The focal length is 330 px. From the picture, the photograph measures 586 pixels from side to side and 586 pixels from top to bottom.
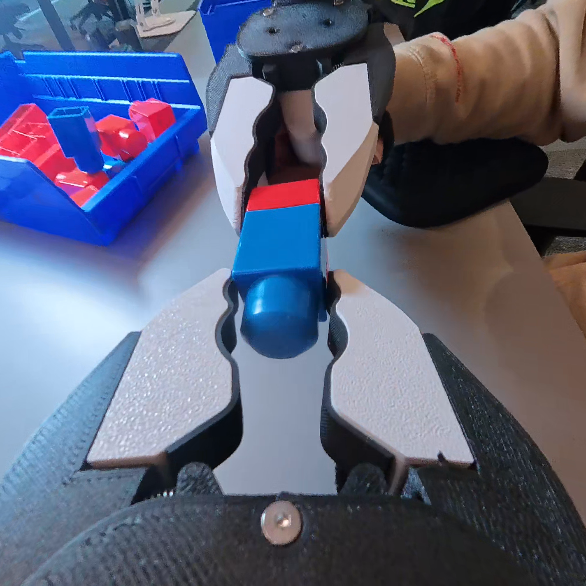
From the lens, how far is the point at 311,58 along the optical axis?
0.18 metres

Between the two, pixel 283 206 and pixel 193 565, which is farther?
pixel 283 206

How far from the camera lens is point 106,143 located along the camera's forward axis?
0.35 m

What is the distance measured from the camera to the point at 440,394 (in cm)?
7.6

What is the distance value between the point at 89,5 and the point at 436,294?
5.25 m

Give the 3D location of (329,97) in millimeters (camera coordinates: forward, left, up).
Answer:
(163, -18, 95)

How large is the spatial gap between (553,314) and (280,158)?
0.22 metres

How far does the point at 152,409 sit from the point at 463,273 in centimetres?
26.3

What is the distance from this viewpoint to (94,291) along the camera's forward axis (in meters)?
0.29

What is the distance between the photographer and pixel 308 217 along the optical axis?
0.430 ft

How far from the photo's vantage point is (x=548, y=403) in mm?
203

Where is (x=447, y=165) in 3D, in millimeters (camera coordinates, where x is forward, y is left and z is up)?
(324, -149, 122)

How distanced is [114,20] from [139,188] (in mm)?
4454

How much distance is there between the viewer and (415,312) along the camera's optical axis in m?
0.25

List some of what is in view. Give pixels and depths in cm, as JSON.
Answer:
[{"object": "joined blue studded block", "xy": [280, 264], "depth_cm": 11.4}, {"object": "table", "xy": [17, 328], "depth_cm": 27.5}]

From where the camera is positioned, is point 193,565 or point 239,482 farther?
point 239,482

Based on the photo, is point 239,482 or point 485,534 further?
point 239,482

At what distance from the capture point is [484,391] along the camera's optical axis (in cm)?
7.8
